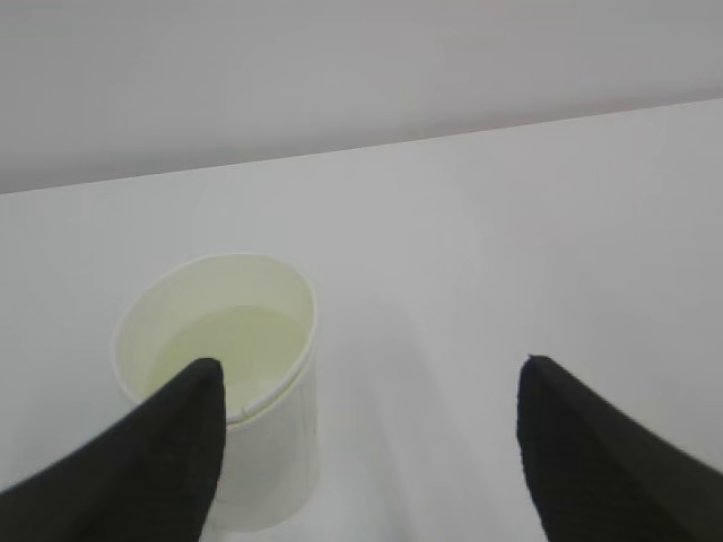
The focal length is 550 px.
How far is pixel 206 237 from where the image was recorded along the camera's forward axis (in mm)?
371

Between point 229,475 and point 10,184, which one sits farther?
point 10,184

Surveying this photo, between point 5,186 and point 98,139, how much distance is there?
0.09 metres

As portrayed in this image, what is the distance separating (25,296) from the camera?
0.33 m

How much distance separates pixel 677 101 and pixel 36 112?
0.56 meters

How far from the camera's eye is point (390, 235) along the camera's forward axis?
0.37 meters

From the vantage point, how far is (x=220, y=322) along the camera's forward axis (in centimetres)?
21.9

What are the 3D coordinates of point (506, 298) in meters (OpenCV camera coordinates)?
(0.083, 0.026, 0.317)

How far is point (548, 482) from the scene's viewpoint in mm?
99

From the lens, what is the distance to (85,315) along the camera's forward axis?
1.036ft

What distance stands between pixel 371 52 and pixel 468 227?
16.9cm

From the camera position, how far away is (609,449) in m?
0.08

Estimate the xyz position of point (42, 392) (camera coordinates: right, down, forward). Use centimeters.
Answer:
(-15.5, 6.8, 27.3)

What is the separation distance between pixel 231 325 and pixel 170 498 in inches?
5.33

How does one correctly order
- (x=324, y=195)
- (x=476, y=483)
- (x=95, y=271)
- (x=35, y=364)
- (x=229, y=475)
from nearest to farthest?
(x=229, y=475) < (x=476, y=483) < (x=35, y=364) < (x=95, y=271) < (x=324, y=195)

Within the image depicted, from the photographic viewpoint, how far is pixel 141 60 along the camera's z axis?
406 millimetres

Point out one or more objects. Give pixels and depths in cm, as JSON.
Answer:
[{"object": "off-white paper cup", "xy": [264, 463], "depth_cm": 18.2}]

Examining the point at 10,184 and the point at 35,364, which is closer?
the point at 35,364
